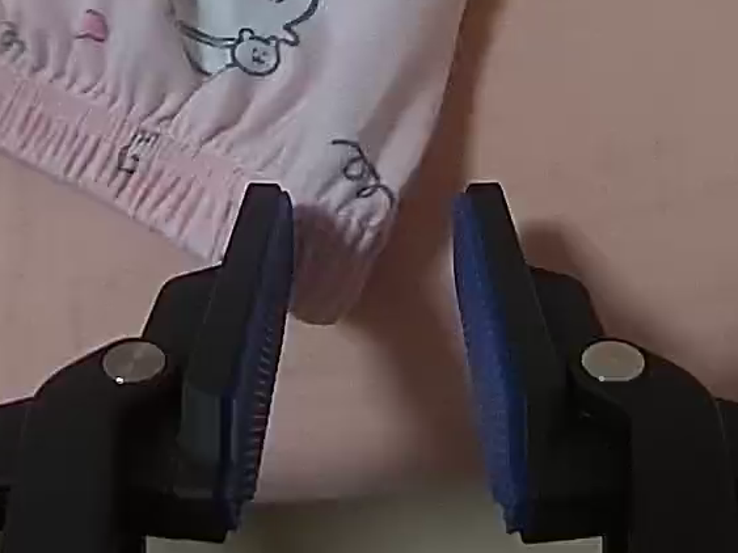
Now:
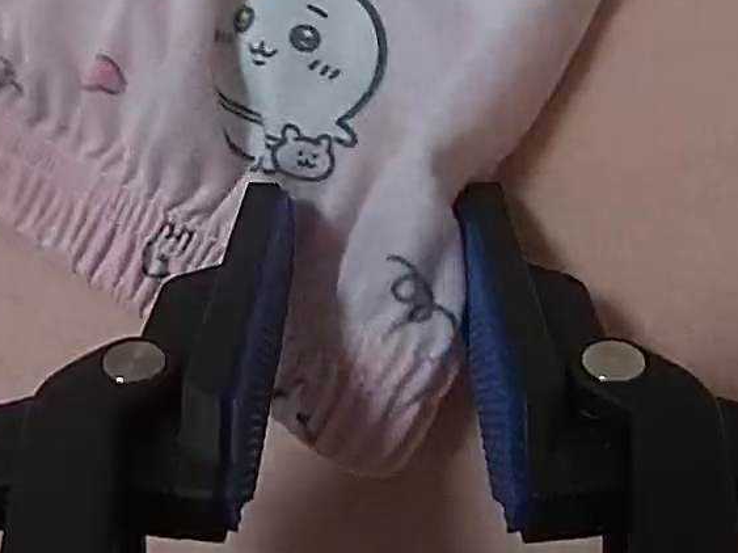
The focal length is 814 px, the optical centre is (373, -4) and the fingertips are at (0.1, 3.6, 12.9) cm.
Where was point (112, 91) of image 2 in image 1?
[98, 38]
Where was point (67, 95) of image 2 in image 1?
[62, 45]
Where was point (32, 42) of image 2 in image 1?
[31, 7]
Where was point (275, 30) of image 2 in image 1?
out of view
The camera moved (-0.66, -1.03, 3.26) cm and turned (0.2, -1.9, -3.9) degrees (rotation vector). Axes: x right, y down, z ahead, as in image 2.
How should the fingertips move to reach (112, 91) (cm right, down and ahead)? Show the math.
Match in image 1: (98, 38)
Lens distortion: small
With the camera's turn undone = (98, 38) rotated by (-0.2, 1.9, 3.9) degrees = (125, 23)
Parallax in y = 23 - 91 = -68 px
Pixels from centre = 23 - (-4) = 27 px
Depth = (focal length * move down - pixels from centre * move ahead) / parallax = (814 * (-1.03) - 27 * 3.26) / (-68) = (-838.42 - 88.02) / (-68) = -926.44 / (-68) = 13.6 cm
Right of the camera: about -4.6 cm
Down from the camera: about 1.6 cm
Offset = (right, down, depth) - fingertips = (-4.6, 1.6, 13.6) - (0.1, 3.6, 12.9) = (-4.7, -2.0, 0.7) cm
Between the fingers? maybe
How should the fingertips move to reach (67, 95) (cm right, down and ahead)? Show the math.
Match in image 1: (62, 45)
Lens distortion: noticeable, but triangulation still works here
With the camera's turn undone = (62, 45) rotated by (-0.2, 1.9, 3.9) degrees = (90, 27)
Parallax in y = 27 - 95 = -68 px
Pixels from centre = 27 - (-4) = 31 px
Depth = (focal length * move down - pixels from centre * move ahead) / parallax = (814 * (-1.03) - 31 * 3.26) / (-68) = (-838.42 - 101.06) / (-68) = -939.48 / (-68) = 13.8 cm
Right of the camera: about -5.5 cm
Down from the camera: about 1.8 cm
Offset = (right, down, depth) - fingertips = (-5.5, 1.8, 13.8) - (0.1, 3.6, 12.9) = (-5.6, -1.8, 0.9) cm
Between the fingers? no
